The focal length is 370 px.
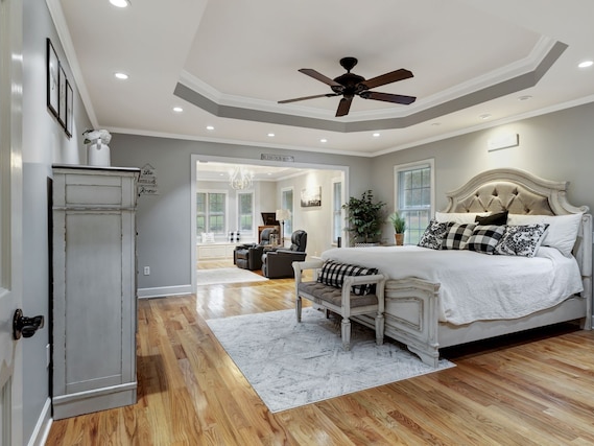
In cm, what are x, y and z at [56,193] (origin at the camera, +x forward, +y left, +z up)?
(215, 137, 17)

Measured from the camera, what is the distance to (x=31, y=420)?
1.78 meters

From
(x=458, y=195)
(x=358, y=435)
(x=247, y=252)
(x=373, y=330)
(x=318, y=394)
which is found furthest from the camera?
(x=247, y=252)

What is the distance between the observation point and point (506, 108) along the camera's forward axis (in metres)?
4.15

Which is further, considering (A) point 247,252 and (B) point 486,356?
(A) point 247,252

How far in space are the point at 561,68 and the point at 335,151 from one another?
3881mm

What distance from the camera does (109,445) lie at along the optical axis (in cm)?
190

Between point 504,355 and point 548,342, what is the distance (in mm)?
673

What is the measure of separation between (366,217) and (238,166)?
11.9 feet

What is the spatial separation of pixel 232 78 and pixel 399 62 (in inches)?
69.9

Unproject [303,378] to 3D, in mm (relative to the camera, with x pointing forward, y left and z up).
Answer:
(2611, -46, -1107)

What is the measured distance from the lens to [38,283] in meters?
1.93

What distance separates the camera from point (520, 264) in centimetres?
324

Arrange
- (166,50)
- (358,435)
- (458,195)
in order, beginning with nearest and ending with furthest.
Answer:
1. (358,435)
2. (166,50)
3. (458,195)

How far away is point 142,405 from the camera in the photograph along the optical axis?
2.29 meters

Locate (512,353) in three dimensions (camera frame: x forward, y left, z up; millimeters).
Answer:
(3055, -1823, -1105)

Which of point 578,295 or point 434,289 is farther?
point 578,295

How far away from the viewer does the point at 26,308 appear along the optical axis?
172cm

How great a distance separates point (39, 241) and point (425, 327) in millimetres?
2571

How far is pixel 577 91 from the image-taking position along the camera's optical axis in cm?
358

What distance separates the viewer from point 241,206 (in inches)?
446

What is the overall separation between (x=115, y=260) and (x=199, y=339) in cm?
155

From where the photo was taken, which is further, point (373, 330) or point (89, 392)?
point (373, 330)
